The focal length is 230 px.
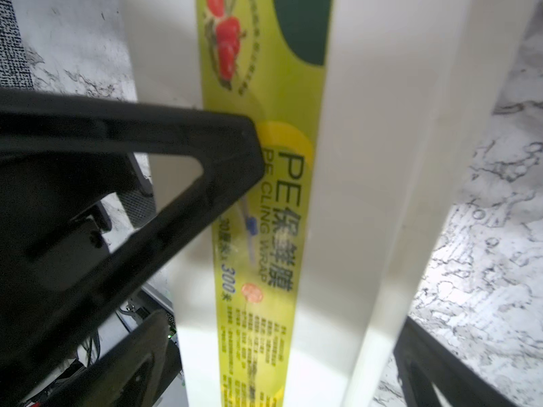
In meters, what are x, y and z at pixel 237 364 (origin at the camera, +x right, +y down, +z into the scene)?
(-0.014, 0.064, 0.100)

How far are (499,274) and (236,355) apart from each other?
5.54 inches

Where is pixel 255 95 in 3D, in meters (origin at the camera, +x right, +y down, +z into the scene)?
(-0.004, -0.027, 0.061)

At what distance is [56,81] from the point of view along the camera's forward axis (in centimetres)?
25.7

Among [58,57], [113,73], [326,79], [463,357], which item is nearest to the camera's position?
[326,79]

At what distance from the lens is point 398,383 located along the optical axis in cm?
17.4

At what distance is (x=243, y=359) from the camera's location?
0.320ft

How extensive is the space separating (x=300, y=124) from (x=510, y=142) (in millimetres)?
109

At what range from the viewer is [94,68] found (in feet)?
0.728

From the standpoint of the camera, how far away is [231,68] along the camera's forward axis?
6.0cm

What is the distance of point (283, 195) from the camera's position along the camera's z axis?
2.67 inches

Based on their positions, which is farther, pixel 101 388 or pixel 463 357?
pixel 463 357

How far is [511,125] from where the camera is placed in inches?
3.81

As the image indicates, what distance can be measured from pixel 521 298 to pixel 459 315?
0.031 metres

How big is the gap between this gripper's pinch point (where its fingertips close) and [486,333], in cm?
13.0

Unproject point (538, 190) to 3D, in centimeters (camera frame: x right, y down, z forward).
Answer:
(12.3, -0.5, 10.0)

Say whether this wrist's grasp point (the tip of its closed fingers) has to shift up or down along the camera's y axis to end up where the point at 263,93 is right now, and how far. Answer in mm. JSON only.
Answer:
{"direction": "up", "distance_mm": 76}

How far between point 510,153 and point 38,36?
1.351 ft

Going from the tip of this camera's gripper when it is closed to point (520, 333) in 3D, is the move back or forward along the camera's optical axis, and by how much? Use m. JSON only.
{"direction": "forward", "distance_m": 0.026}

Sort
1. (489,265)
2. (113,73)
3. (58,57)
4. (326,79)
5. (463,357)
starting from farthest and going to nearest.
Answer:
(58,57)
(113,73)
(463,357)
(489,265)
(326,79)

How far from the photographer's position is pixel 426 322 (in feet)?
0.478

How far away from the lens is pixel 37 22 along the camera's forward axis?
23.9 centimetres

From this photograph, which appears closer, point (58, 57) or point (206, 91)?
point (206, 91)

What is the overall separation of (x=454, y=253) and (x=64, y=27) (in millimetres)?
367

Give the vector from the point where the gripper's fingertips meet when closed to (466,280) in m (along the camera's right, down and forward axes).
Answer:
(0.107, -0.008, 0.030)

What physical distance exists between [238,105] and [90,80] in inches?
10.06
